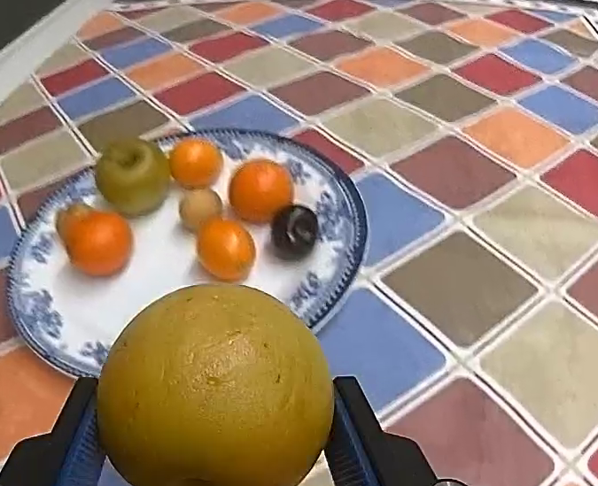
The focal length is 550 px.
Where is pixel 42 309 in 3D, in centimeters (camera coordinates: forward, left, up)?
(27.8, 14.1, -3.7)

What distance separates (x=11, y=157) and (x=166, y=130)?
0.465ft

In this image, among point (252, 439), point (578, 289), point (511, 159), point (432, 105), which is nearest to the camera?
point (252, 439)

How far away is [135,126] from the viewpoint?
43.6 cm

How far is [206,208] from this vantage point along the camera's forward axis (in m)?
0.32

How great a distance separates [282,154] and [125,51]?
308mm

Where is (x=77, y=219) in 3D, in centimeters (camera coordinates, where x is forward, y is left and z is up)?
(29.6, 12.6, 1.3)

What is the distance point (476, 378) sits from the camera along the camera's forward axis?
0.25m

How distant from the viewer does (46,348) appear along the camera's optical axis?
0.835ft

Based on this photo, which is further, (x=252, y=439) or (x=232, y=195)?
(x=232, y=195)

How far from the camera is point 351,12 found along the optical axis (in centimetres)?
59.3

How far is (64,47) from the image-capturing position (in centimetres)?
60.3

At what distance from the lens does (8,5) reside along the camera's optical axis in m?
0.80

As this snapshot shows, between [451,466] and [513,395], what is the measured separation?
0.05 m

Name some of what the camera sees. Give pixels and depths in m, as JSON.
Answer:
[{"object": "large yellow-brown pear", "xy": [214, 396], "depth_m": 0.094}]

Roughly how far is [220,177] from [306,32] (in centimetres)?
26.9

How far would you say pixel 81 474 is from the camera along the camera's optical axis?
9.0cm

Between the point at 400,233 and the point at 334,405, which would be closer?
the point at 334,405
